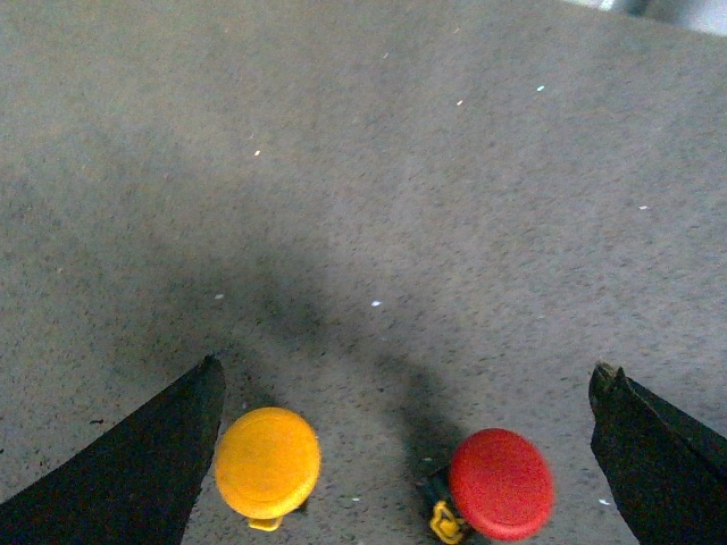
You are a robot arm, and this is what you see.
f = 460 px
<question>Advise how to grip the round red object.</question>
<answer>Grip gently by its sides</answer>
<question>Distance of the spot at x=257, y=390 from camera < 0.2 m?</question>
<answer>no</answer>
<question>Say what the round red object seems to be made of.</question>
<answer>Plastic, by the look of it</answer>
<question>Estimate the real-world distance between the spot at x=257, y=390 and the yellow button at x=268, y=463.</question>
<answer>0.090 m</answer>
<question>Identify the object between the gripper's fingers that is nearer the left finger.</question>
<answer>It is a round, orange-yellow piece that looks like a button or cap.</answer>
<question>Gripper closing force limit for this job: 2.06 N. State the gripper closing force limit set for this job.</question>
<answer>The gripper closing force limit is 2.06 N.</answer>
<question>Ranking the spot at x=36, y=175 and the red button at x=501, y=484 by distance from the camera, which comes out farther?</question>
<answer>the spot at x=36, y=175</answer>
